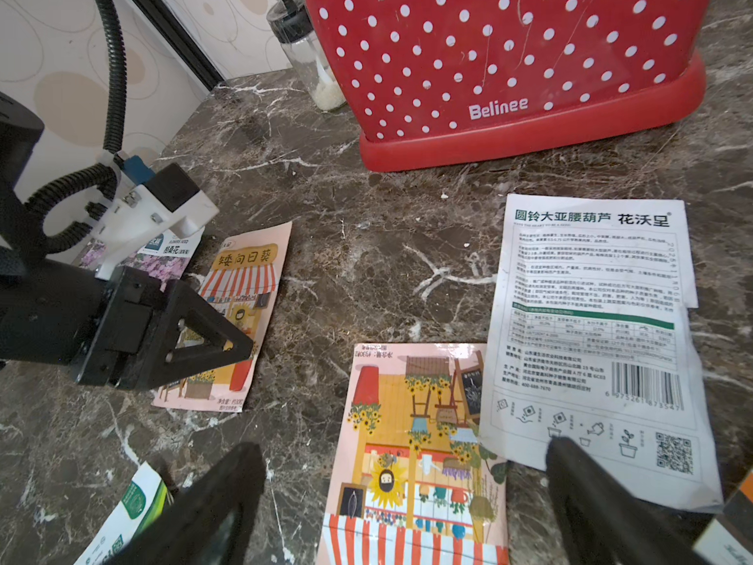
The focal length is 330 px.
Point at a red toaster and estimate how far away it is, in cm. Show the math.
Pixel: (481, 69)
Edge pixels: (334, 74), (704, 74)
Span in the image = 704 - 334 = 370 px
Physical span ≈ 26.1 cm
Distance from the camera = focal length · physical span / span in the image = 330 · 26.1 / 370 = 23.3 cm
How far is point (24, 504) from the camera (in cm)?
29.9
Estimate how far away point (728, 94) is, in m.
0.25
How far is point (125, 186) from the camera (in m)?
0.23
